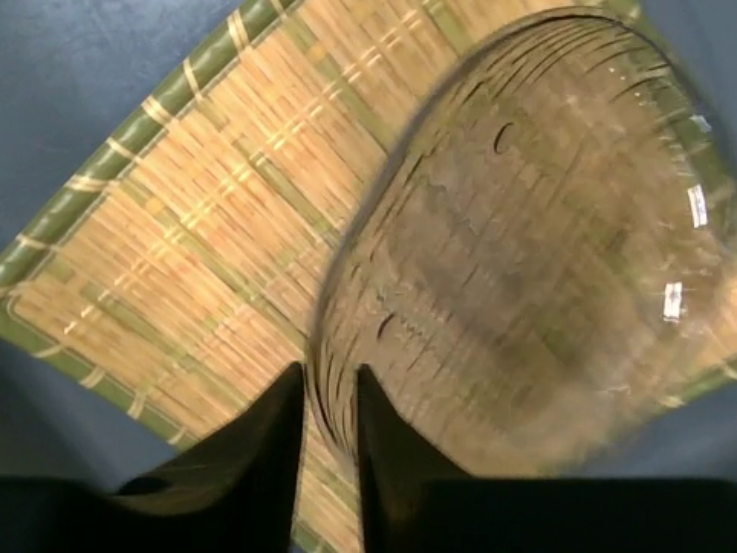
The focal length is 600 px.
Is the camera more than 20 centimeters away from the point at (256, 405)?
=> No.
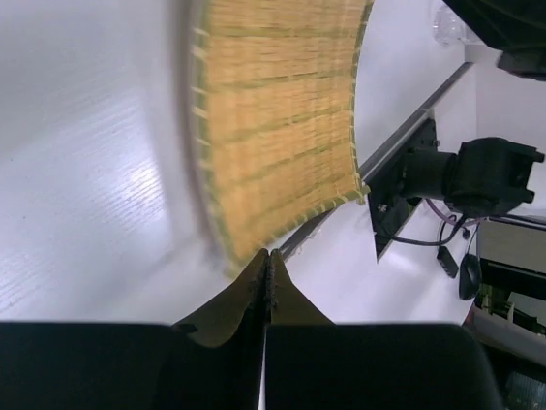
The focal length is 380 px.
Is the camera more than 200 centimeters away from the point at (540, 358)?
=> Yes.
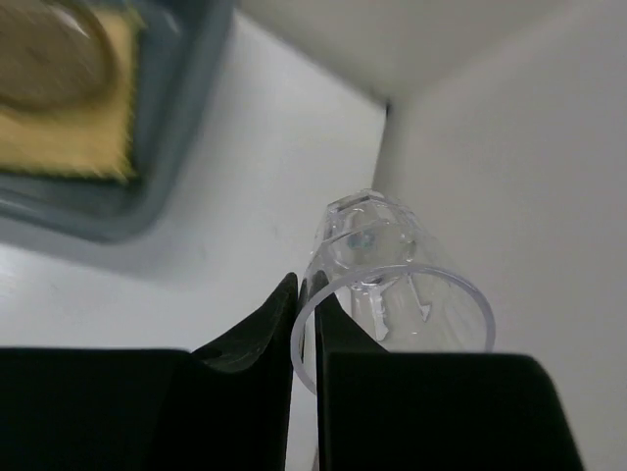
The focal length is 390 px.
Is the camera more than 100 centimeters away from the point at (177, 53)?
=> No.
